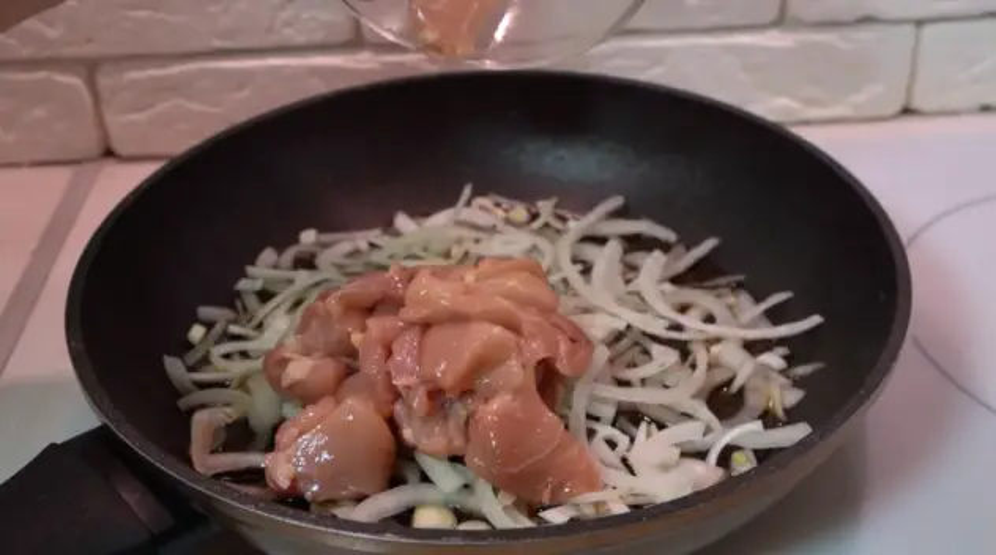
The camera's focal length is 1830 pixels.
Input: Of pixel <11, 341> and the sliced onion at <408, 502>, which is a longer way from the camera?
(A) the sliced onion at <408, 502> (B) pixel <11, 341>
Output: B
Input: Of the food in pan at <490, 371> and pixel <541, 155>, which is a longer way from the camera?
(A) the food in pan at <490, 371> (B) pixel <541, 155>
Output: B
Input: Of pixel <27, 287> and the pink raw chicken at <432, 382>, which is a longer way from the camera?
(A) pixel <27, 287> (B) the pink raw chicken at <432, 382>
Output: A
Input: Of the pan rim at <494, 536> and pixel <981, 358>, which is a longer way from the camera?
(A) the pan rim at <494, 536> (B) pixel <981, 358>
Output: B
